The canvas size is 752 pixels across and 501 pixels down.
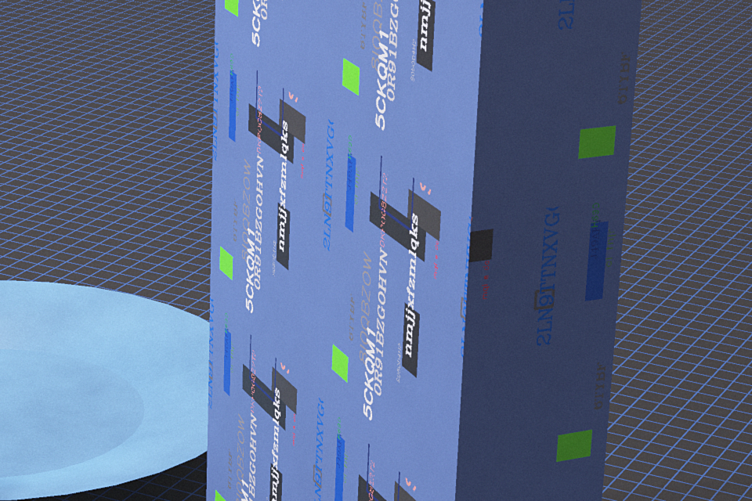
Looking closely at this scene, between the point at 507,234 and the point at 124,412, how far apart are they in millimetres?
382

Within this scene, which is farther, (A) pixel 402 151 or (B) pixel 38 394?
(B) pixel 38 394

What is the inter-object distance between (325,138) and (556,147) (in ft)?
0.36

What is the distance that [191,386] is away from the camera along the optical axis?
109.4 centimetres

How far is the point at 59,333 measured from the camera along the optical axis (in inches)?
45.32

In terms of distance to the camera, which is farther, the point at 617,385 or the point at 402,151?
the point at 617,385

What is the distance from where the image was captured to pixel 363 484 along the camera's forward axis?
826 mm

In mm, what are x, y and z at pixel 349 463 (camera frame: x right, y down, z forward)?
(-9, 72, 834)

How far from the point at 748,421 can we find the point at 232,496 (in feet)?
0.92

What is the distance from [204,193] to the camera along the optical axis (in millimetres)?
1369

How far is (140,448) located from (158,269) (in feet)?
0.77

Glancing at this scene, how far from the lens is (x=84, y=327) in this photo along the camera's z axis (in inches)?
45.41

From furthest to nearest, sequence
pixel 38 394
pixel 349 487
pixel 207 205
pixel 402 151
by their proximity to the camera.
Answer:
1. pixel 207 205
2. pixel 38 394
3. pixel 349 487
4. pixel 402 151

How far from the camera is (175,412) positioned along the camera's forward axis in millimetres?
1073

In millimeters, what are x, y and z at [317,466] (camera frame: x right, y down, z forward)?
(-20, 75, 859)

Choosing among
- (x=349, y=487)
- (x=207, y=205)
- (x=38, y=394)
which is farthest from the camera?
(x=207, y=205)

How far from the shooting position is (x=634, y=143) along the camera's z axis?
148.6 centimetres

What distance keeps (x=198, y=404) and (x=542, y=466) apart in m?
0.33

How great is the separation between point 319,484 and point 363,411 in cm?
5.2

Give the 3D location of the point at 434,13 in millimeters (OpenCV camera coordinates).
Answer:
(17, -71, 737)

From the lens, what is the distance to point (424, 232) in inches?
29.97

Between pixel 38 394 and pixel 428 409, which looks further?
pixel 38 394

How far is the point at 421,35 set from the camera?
0.75 metres
